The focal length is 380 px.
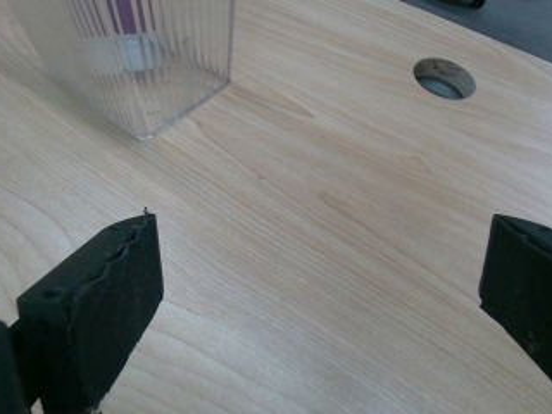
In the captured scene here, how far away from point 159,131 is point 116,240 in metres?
0.163

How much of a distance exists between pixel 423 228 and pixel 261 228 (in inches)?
3.60

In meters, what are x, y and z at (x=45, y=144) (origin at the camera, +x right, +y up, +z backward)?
(-0.132, 0.036, -0.219)

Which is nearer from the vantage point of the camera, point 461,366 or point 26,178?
point 461,366

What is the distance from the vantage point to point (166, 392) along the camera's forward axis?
15.5cm

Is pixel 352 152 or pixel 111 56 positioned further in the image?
pixel 352 152

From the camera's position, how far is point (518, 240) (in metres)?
0.078

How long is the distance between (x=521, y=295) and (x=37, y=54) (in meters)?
0.309

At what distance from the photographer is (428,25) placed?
328 mm

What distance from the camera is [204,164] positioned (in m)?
0.220

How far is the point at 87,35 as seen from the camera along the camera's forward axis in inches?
7.09

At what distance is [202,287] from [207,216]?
40mm

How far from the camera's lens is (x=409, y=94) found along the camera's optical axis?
0.273 m

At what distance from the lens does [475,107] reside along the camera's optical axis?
27.1 cm

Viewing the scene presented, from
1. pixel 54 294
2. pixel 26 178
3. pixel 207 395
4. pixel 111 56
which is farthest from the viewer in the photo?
pixel 26 178

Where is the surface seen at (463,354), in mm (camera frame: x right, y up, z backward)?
(88, -69, -172)

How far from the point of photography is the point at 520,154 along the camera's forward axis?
0.817 ft
